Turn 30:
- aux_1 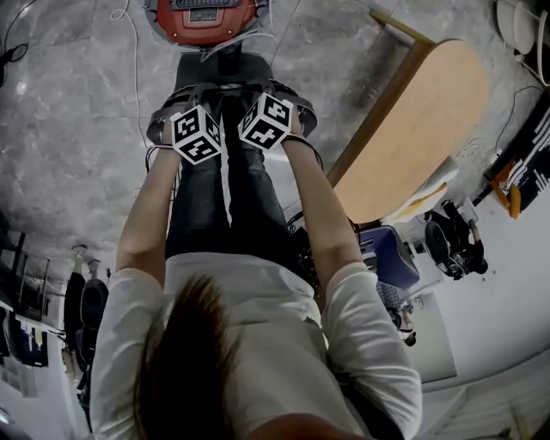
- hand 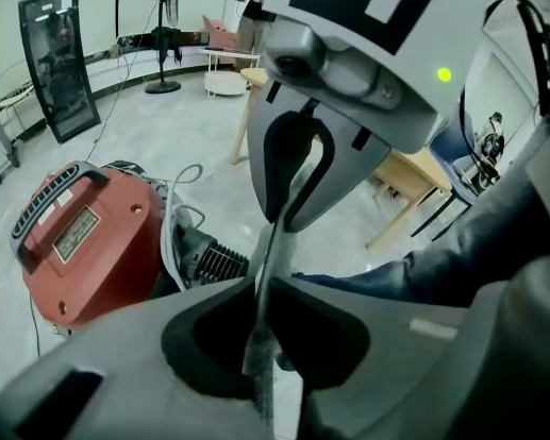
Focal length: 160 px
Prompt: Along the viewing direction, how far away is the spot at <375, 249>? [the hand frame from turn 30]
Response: 80.2 centimeters

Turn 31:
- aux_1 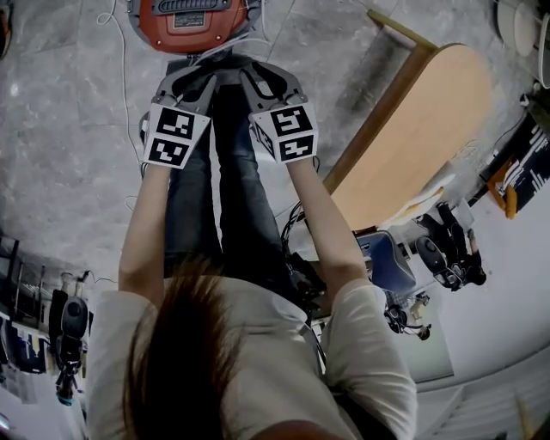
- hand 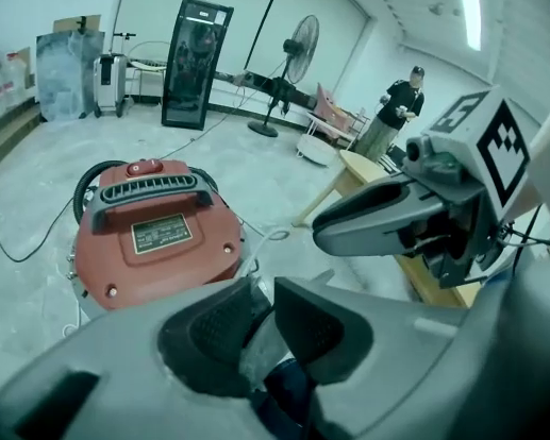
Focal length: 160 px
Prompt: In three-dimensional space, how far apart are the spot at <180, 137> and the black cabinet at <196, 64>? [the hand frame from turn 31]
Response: 62.4 centimeters

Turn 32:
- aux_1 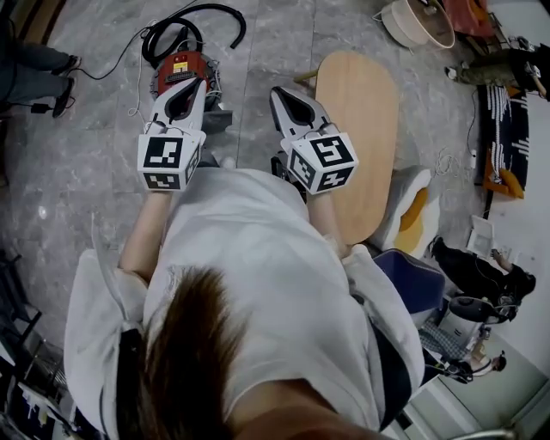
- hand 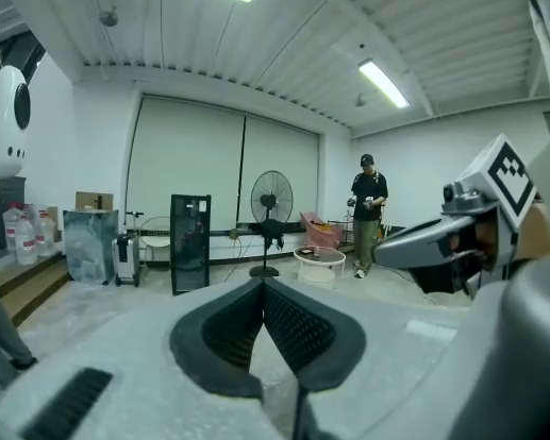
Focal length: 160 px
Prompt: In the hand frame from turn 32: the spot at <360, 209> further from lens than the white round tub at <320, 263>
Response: yep

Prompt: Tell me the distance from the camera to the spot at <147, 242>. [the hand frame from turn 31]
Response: 13.8 centimeters

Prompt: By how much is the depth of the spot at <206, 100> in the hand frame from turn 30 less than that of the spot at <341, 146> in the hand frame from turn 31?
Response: 176.0 centimeters

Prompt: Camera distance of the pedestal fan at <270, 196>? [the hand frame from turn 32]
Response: 220.2 centimeters

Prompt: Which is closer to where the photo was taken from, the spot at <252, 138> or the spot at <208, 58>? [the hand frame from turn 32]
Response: the spot at <208, 58>

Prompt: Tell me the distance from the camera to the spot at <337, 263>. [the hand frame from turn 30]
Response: 69.9 centimeters

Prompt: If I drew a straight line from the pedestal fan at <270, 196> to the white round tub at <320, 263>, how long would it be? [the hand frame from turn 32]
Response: 110.3 centimeters

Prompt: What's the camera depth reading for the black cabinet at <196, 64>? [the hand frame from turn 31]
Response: 81.2 centimeters

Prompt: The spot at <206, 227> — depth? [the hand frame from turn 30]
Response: 61.8 centimeters

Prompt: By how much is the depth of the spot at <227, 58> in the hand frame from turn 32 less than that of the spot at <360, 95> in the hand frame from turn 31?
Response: 107.4 centimeters

